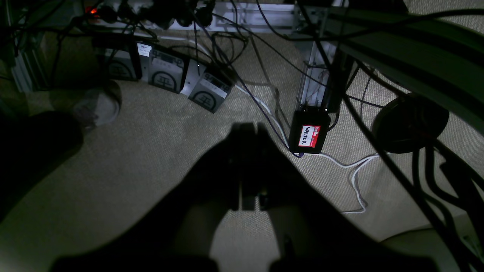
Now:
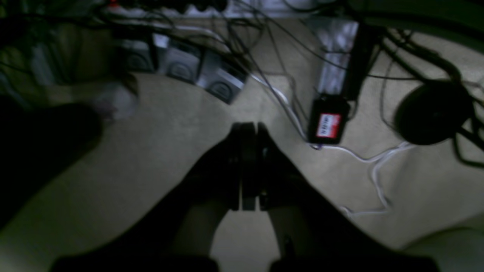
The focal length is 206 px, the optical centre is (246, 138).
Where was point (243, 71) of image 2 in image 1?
[227, 81]
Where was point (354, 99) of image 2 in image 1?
[335, 112]
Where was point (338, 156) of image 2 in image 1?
[320, 163]
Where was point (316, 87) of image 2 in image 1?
[298, 98]
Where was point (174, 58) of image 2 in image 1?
[157, 67]
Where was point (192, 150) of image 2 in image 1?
[177, 156]
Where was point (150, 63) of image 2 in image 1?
[132, 72]
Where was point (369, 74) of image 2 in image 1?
[350, 86]
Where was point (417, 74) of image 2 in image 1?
[394, 88]
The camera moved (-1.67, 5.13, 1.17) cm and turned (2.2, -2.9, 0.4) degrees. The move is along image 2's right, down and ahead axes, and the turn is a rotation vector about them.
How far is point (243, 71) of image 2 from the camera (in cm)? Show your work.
Match in image 1: (227, 81)
Lens distortion: small
Corrected for the turn = (227, 81) rotated by (-2.2, 2.9, -0.4) degrees = (237, 90)
Disparity in y = 90 − 71 = 19 px
Pixels from centre = 90 − 138 = -48 px
Depth = (focal length × move down − pixels from centre × move ahead) / disparity = (206 × 5.13 − (-48) × 1.17) / 19 = (1056.78 − (-56.16)) / 19 = 1112.94 / 19 = 58.6 cm
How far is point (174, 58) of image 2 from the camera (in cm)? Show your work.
Match in image 1: (157, 67)
Lens distortion: small
Corrected for the turn = (157, 67) rotated by (-2.2, 2.9, -0.4) degrees = (170, 78)
Disparity in y = 78 − 58 = 20 px
Pixels from centre = 78 − 138 = -60 px
Depth = (focal length × move down − pixels from centre × move ahead) / disparity = (206 × 5.13 − (-60) × 1.17) / 20 = (1056.78 − (-70.2)) / 20 = 1126.98 / 20 = 56.3 cm
